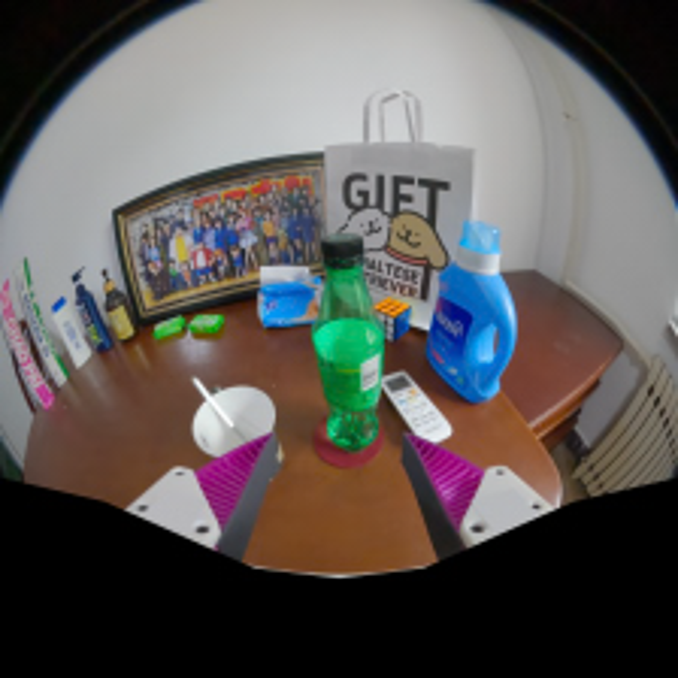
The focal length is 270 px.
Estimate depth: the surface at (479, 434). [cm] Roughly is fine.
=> 31cm
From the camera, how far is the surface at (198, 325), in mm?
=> 541mm
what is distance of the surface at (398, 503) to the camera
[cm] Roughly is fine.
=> 25cm
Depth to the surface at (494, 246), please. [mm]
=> 269mm
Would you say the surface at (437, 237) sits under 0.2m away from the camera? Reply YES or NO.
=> NO
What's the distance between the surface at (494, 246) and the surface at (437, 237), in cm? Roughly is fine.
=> 13cm
